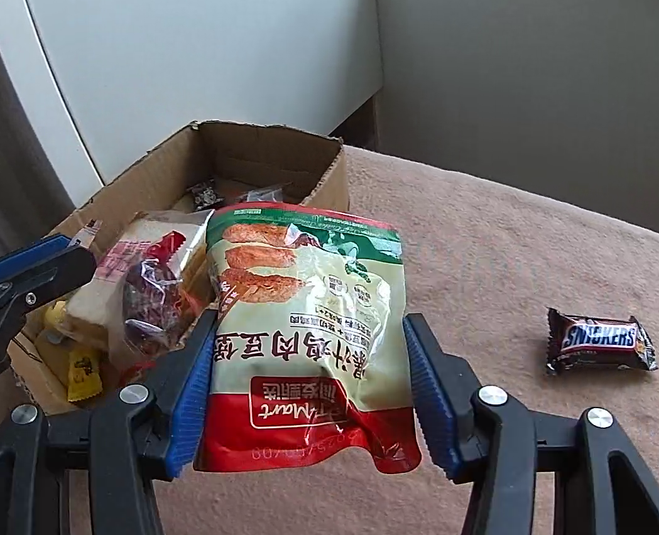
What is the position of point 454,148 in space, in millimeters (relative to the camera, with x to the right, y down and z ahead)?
(274, -251, 780)

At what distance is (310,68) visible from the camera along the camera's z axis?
54.2 centimetres

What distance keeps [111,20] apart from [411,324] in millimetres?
359

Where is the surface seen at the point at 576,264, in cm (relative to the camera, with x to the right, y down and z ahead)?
(18.3, 0.3, 24.5)

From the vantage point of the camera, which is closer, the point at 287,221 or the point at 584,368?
the point at 287,221

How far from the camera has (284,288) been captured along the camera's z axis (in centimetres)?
11.3

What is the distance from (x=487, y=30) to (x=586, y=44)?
7.39 inches

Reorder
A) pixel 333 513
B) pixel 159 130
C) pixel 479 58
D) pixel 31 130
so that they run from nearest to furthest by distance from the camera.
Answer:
pixel 333 513
pixel 31 130
pixel 159 130
pixel 479 58

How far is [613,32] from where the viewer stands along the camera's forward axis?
0.427 metres

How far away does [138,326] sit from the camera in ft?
0.524

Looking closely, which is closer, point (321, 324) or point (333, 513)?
point (321, 324)

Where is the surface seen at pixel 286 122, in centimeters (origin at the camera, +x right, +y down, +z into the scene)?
(-6.3, -21.5, 54.7)

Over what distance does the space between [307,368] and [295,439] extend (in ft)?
0.063

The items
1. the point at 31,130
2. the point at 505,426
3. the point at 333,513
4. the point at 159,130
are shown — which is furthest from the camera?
the point at 159,130

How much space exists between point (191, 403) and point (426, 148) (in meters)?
0.835

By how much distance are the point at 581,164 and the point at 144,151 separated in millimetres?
756

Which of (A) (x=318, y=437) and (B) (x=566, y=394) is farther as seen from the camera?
(B) (x=566, y=394)

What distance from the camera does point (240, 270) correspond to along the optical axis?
4.60 inches

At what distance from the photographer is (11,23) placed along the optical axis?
0.578 feet

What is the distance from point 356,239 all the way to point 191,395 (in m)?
0.080

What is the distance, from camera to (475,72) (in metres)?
0.632

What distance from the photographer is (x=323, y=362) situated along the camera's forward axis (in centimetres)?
9.8

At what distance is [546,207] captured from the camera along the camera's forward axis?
0.939 feet
